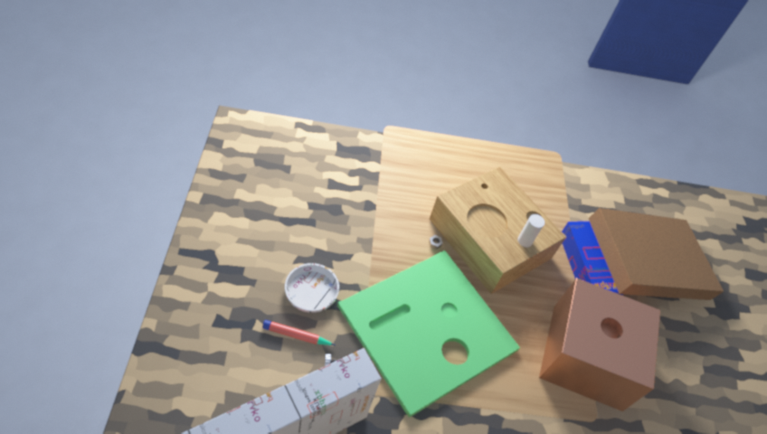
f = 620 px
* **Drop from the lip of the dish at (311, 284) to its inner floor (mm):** 11 millimetres
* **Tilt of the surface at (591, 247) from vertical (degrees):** 90 deg
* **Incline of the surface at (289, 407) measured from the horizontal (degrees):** 0 deg
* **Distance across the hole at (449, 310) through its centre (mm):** 21 millimetres
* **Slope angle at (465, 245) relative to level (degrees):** 90 deg
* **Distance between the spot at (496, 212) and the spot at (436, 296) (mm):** 141 millimetres
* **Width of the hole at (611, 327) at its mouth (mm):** 27 millimetres
